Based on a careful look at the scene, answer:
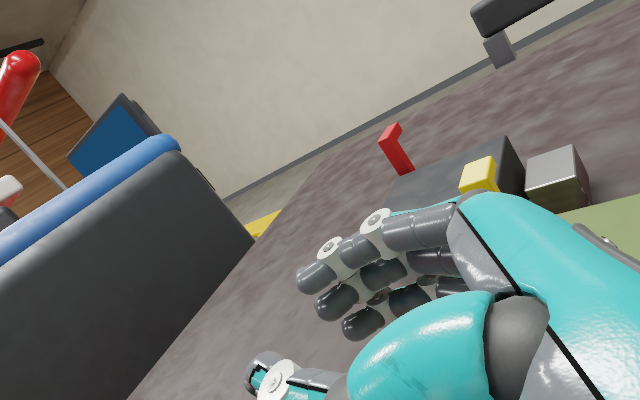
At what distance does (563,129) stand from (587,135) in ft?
0.138

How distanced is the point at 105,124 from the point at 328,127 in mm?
4976

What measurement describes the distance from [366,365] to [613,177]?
1.261 feet

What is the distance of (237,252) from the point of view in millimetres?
1105

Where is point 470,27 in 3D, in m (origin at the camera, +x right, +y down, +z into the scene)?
(1.690, -1.937, 4.516)

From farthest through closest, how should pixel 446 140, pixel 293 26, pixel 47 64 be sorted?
pixel 47 64
pixel 293 26
pixel 446 140

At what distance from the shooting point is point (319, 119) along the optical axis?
6.042 meters

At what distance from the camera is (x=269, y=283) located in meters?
0.624

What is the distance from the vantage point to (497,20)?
2.560ft

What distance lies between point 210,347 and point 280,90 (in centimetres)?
579.0

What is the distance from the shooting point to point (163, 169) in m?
1.021

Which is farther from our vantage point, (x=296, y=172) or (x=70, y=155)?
(x=296, y=172)

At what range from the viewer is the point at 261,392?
87 mm

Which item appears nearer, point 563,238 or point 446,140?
point 563,238

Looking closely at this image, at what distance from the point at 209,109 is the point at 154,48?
127.7 centimetres

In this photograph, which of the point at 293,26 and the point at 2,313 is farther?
the point at 293,26

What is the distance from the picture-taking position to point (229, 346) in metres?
0.532

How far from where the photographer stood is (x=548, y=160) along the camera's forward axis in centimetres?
35.6

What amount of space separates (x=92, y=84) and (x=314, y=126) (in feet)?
15.370

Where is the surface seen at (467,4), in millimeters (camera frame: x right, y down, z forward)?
(1614, -2139, 4401)

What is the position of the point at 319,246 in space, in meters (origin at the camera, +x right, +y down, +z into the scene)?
(-0.001, 0.072, 0.624)

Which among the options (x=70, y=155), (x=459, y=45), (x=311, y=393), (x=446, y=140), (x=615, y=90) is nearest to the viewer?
(x=311, y=393)

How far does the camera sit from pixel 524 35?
4.346 meters
